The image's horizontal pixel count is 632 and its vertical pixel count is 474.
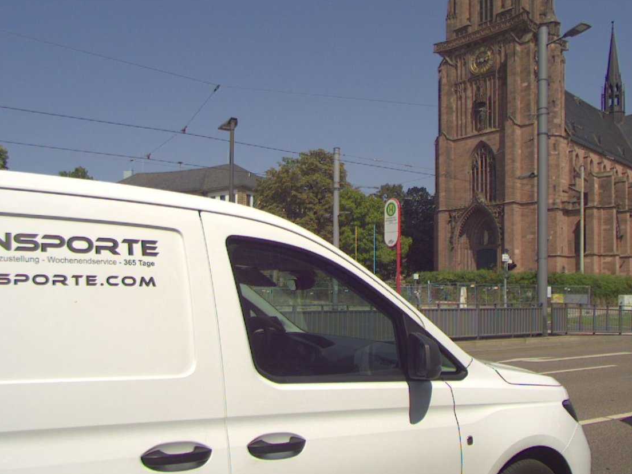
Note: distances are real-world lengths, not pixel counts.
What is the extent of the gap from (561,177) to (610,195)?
7271 millimetres

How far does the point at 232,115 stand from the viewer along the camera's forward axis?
213 centimetres

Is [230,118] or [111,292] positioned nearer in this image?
[111,292]

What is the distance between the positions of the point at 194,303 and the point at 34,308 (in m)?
0.49

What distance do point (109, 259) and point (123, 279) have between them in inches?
4.0

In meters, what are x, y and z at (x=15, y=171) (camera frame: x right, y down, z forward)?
(-1.01, -0.21, 1.85)

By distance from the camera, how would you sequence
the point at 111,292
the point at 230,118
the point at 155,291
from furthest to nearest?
the point at 230,118 → the point at 155,291 → the point at 111,292

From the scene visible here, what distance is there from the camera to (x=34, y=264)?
5.26 ft

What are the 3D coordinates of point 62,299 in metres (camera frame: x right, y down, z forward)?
(-0.74, 0.17, 1.59)

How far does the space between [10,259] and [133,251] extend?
381 millimetres

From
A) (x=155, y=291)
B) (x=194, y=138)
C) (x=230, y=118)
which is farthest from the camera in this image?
(x=230, y=118)

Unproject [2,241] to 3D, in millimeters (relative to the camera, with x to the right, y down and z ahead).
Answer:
(-932, 13, 1614)

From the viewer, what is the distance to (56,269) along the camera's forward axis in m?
1.62

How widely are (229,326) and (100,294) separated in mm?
1486

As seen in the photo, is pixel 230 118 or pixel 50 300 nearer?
pixel 50 300

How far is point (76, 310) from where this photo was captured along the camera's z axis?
1.60m

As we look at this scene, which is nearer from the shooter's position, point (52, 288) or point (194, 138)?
point (52, 288)

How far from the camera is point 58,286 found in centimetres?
171

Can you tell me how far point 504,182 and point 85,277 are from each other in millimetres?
71355

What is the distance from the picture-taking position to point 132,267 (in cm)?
176

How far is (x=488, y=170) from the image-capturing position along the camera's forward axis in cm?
7307

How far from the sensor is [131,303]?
66.9 inches

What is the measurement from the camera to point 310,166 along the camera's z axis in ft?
238
